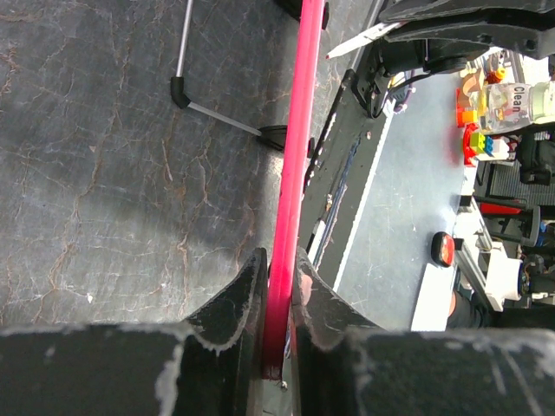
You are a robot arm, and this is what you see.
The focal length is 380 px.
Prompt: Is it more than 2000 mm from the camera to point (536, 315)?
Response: nope

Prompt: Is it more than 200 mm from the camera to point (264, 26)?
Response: yep

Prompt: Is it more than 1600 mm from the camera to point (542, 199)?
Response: yep

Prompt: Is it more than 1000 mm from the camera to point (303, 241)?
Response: nope

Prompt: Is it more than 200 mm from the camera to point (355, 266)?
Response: yep

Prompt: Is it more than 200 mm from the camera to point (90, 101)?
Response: yep

